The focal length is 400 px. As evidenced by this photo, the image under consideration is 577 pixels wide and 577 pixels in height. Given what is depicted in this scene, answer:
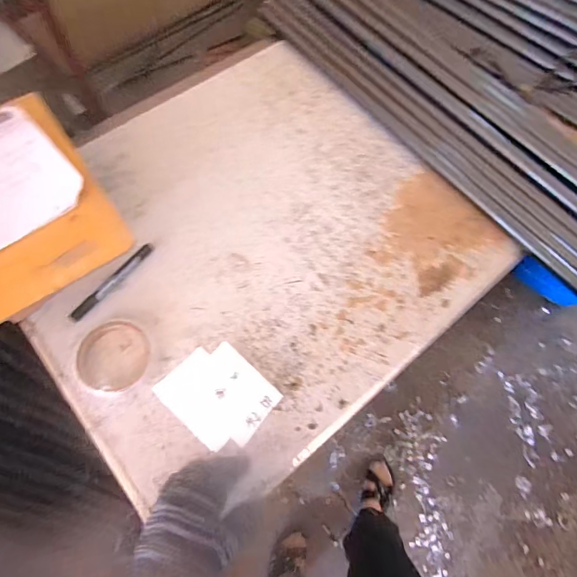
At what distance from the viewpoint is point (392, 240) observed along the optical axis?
59.9 cm

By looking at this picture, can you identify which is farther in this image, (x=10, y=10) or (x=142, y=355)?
(x=10, y=10)

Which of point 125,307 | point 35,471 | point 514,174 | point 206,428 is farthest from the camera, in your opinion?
point 35,471

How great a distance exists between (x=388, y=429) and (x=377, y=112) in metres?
0.949

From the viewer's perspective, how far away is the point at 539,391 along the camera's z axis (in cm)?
130.5

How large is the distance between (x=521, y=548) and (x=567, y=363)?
0.599m

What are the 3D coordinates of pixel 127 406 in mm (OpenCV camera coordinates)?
(-197, 144, 490)

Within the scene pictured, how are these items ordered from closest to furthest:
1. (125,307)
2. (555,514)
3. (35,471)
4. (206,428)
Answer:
(206,428) < (125,307) < (35,471) < (555,514)

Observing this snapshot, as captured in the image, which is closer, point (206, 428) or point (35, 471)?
point (206, 428)

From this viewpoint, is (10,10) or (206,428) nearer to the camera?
(206,428)

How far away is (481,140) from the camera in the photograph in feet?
2.163

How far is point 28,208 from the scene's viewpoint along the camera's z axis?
459 millimetres

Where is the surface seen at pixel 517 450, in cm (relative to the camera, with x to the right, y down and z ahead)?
(71.1, 50.3, 124.2)

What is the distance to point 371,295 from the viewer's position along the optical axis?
561 millimetres

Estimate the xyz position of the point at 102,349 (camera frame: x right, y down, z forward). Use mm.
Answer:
(-236, 77, 507)

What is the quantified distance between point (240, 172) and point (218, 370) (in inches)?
12.57

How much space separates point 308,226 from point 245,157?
0.550ft

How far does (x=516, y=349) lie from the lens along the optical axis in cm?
135.2

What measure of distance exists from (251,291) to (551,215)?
0.469 m

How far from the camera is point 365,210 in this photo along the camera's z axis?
24.20 inches

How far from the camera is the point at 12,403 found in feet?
2.309

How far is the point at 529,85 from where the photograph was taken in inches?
27.81

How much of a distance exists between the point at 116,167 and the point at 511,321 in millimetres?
1314
